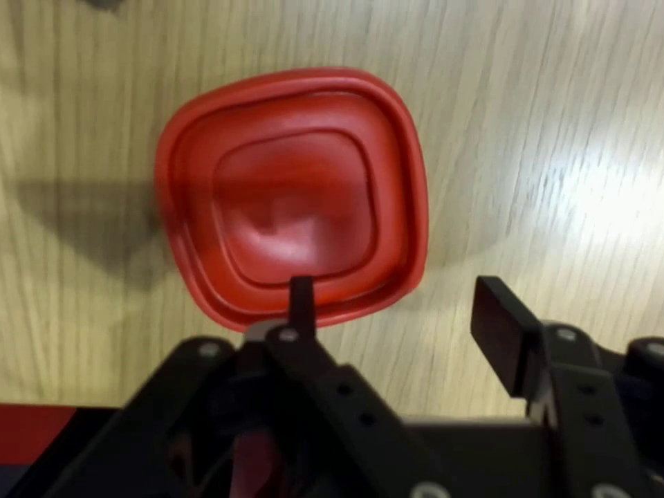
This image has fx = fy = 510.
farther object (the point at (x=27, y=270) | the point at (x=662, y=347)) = the point at (x=27, y=270)
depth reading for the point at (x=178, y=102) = 20.6 cm
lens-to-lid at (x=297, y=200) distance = 21.2 cm
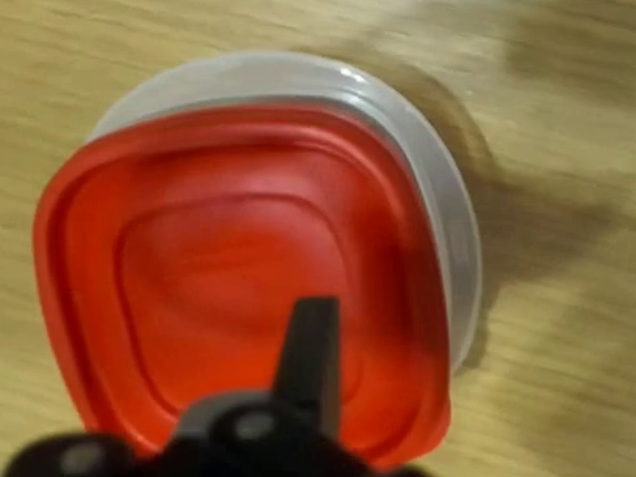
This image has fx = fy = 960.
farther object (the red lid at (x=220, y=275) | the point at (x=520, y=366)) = the point at (x=520, y=366)
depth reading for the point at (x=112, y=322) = 28.8 cm
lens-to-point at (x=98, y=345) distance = 29.5 cm
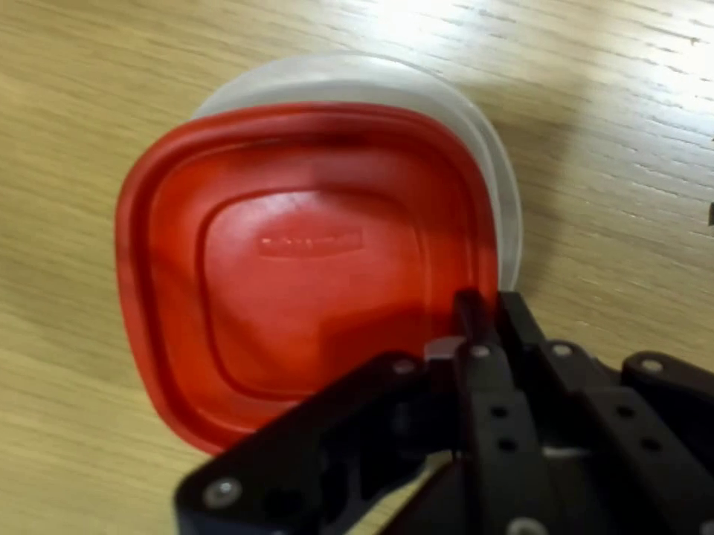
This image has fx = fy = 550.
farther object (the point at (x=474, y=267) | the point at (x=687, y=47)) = the point at (x=687, y=47)
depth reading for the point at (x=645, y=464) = 8.2 cm
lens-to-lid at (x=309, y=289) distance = 18.6 cm
